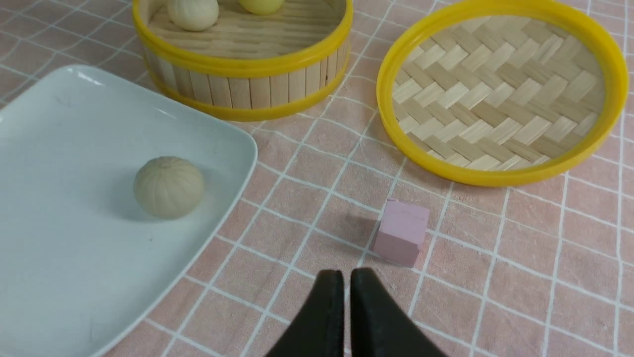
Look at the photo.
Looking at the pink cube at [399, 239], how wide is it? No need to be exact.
Best guess: 3 cm.
